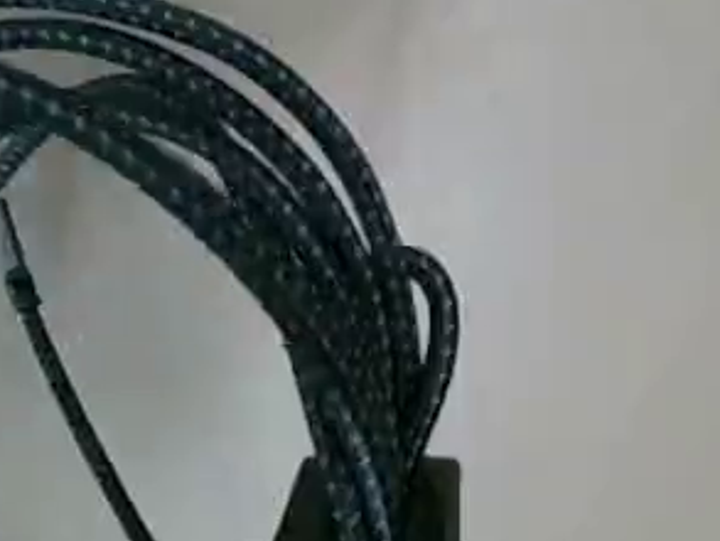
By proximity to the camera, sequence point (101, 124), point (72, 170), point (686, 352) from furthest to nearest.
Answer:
point (686, 352)
point (72, 170)
point (101, 124)

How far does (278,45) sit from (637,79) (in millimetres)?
128

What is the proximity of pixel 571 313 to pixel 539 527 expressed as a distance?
11.4cm

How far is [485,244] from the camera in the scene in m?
0.368

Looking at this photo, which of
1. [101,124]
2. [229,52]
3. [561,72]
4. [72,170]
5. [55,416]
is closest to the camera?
[101,124]

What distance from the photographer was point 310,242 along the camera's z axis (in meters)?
0.144

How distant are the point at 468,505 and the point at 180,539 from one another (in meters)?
0.130

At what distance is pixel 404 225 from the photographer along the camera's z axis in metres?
0.366

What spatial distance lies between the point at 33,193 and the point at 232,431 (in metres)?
0.129

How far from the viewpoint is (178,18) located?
152 millimetres

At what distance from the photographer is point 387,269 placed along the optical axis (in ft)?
0.513

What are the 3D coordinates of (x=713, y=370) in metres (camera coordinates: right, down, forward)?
(0.147, 0.041, 0.390)

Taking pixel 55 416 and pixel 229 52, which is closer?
pixel 229 52

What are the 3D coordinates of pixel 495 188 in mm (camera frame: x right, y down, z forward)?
(51, -31, 356)

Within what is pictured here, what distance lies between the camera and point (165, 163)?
0.137m

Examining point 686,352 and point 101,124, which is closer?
point 101,124

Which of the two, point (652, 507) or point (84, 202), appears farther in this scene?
point (652, 507)

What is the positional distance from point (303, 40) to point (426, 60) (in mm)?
44

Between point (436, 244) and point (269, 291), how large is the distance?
9.27 inches

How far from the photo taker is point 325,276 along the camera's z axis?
144 millimetres

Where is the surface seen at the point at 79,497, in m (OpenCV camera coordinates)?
(-0.121, 0.098, 0.434)

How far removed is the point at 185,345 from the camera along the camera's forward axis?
0.395m

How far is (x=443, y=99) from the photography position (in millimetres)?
340
